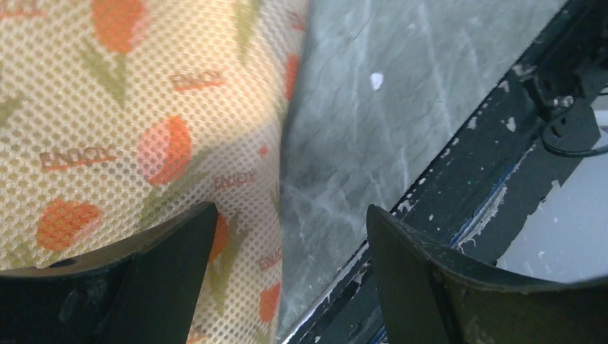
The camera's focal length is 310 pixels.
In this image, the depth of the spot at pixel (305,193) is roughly 189 millimeters.
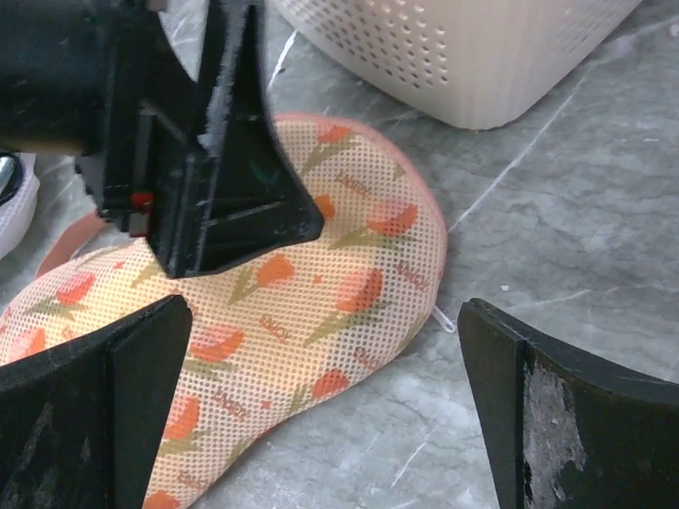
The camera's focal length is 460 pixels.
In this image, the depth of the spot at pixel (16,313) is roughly 294 millimeters.
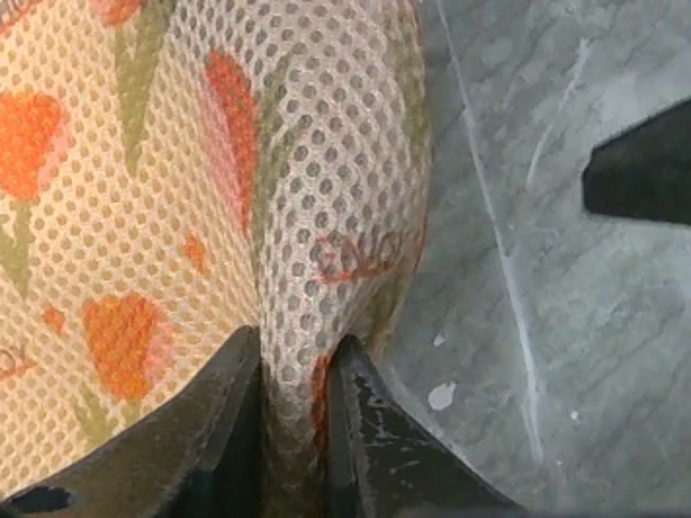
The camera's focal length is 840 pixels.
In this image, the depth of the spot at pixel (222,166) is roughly 140 millimeters.
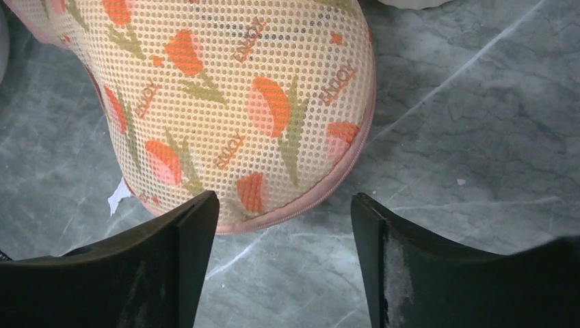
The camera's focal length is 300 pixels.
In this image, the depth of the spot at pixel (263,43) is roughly 140 millimeters.
